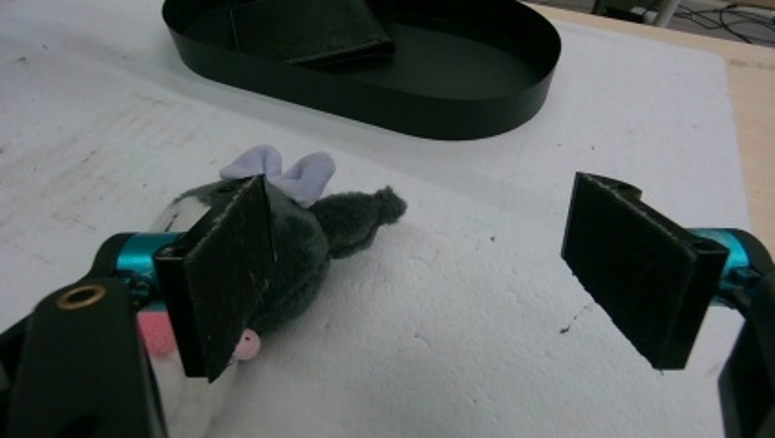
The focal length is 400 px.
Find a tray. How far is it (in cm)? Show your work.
Pixel: (459, 88)
Endpoints: (192, 70), (552, 70)
Size in pixels = 552 - 192 = 360 px
True size: about 25.4 cm
Depth = focal length * true size / size in pixels = 400 * 25.4 / 360 = 28.2 cm
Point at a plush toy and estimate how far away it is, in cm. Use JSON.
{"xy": [324, 229], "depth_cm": 15.5}
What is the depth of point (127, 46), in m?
0.315
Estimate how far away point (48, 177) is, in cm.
22.2
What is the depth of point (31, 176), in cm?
22.2
